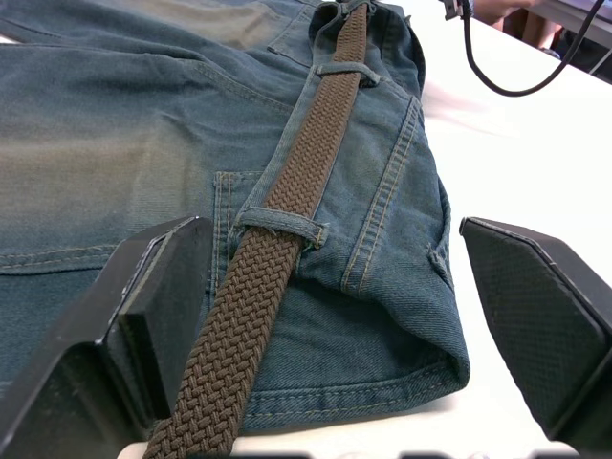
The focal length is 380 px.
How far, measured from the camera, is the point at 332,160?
0.697ft

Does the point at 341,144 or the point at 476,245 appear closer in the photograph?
the point at 476,245

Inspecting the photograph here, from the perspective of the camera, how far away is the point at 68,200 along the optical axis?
0.198 metres

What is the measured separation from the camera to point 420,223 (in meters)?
0.195

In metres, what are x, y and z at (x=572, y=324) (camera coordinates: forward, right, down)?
(0.062, 0.044, 0.016)

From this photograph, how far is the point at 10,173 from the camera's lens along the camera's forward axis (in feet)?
0.661

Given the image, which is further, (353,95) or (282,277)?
(353,95)

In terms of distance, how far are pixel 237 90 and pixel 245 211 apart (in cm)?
12.7

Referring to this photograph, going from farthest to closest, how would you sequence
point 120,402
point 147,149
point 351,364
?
1. point 147,149
2. point 351,364
3. point 120,402

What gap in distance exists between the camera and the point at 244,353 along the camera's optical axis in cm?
14.2

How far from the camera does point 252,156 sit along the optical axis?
0.234m

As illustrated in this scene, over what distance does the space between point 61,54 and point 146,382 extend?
0.277 m

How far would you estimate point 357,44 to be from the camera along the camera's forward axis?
287 mm

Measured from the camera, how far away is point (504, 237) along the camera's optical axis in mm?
80

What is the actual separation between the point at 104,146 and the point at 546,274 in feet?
0.763

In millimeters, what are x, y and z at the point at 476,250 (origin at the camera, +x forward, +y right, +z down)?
(92, 42, 5)

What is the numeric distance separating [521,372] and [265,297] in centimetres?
10.0

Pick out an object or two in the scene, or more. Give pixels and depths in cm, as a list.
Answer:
- strap (288,240): 17.2 cm
